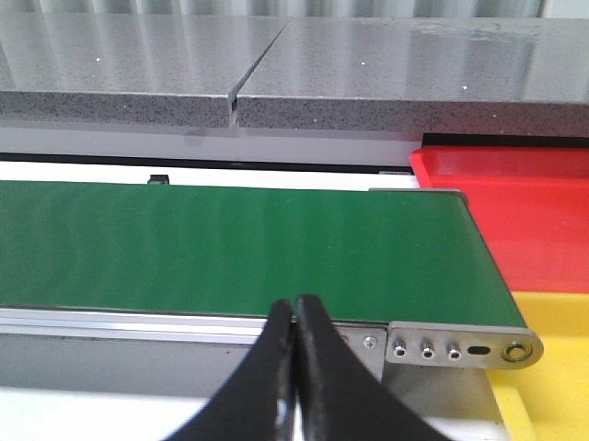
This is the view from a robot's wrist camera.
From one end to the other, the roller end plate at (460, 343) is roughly 8 cm.
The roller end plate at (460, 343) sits 24 cm from the camera.
